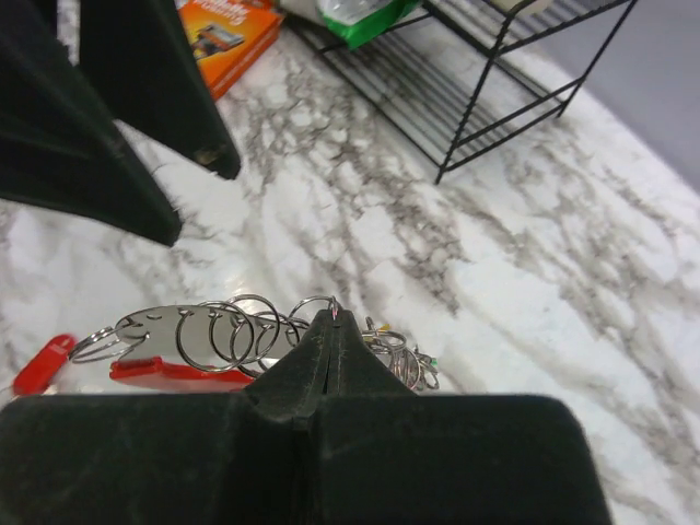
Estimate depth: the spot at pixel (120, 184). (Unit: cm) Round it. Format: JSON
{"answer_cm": 13}

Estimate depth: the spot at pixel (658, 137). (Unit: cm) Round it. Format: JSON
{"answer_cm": 48}

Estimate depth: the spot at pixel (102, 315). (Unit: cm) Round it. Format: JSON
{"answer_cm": 32}

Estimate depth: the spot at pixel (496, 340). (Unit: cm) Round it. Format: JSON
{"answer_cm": 35}

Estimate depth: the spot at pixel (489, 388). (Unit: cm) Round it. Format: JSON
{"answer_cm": 33}

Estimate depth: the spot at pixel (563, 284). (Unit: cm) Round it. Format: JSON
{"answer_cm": 38}

